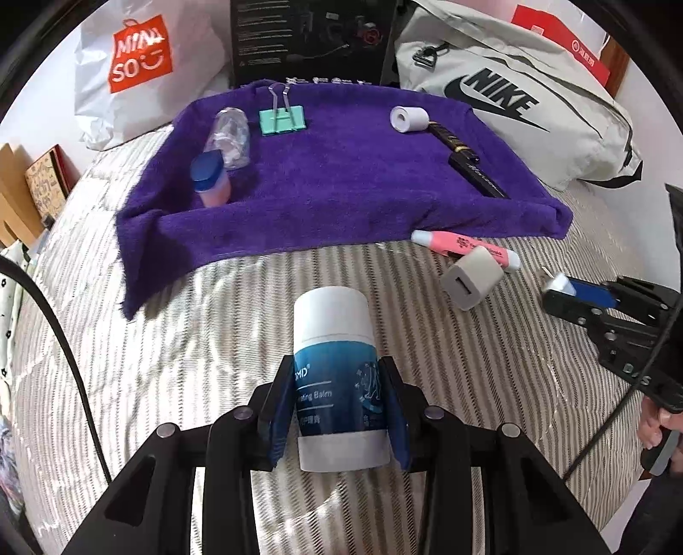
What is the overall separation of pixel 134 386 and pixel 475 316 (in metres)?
0.213

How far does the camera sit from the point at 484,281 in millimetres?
134

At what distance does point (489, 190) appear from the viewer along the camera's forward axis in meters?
0.192

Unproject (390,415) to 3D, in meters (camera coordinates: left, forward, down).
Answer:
(-0.019, 0.084, 0.042)

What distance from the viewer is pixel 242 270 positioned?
152 millimetres

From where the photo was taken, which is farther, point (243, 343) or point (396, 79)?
point (396, 79)

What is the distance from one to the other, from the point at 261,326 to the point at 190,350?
0.044 meters

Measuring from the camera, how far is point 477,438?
64 millimetres

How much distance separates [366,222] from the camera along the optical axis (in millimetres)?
148

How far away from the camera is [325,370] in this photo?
93 millimetres

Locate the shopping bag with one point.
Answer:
[141, 56]

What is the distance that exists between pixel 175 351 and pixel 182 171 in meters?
0.143

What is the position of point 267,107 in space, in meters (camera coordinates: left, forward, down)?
(0.076, 0.226, -0.207)

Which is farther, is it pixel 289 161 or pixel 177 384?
pixel 289 161

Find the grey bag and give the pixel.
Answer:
(504, 92)

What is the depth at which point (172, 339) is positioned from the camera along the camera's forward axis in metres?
0.128

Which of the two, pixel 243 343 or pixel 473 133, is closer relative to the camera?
pixel 243 343

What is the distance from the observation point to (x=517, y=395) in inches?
4.96
